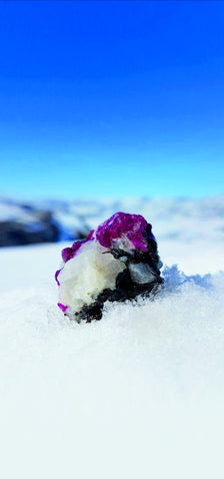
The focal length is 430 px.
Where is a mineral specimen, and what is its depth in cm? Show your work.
Pixel: (108, 266)
Edge pixels: (60, 307), (151, 231)
Apparent size = √((151 - 60)² + (307 - 231)²) = 119 px
Real size ≈ 4.5 cm
Depth = focal length × real size / apparent size = 430 × 4.5 / 119 = 16.3 cm
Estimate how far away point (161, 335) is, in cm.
14.7
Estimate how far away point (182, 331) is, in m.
0.15
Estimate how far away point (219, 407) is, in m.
0.12
